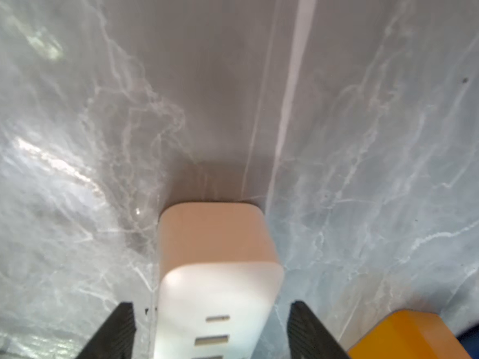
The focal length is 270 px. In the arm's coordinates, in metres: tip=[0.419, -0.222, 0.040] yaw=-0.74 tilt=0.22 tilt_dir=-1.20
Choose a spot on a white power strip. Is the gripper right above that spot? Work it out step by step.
White power strip: at (211, 290)
Spot straight below the gripper: (213, 316)
Gap right in the image ≈ -0.001 m
Gap up in the image ≈ 0.019 m
Image right, in the arm's axes = (cos(yaw), sin(yaw)) = (cos(-0.74), sin(-0.74)) = (0.738, -0.674)
Image up, in the arm's axes = (-sin(yaw), cos(yaw)) = (0.674, 0.738)
Move = gap right × image right + gap up × image up = -0.001 × (0.738, -0.674) + 0.019 × (0.674, 0.738) = (0.012, 0.015) m
Target = tip + move = (0.419, -0.222) + (0.012, 0.015) = (0.431, -0.207) m
Distance to move = √(0.012² + 0.015²) = 0.019 m
Lined up (within 0.02 m)? 0.019 < 0.02, so yes
